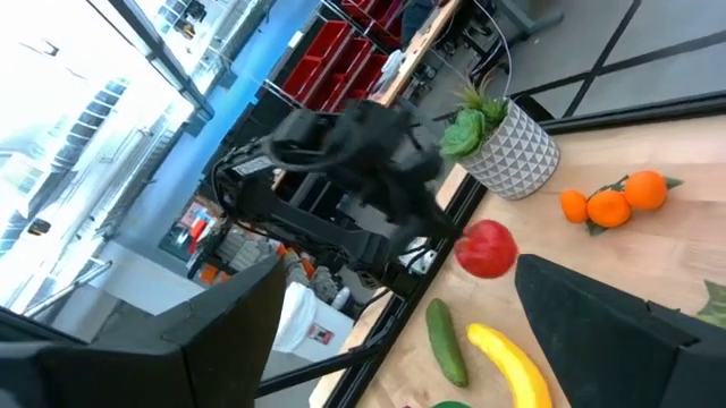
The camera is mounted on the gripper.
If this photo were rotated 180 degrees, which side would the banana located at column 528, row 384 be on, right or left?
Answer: Left
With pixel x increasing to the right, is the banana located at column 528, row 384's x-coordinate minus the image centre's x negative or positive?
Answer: Positive
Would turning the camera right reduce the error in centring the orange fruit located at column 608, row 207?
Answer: Yes
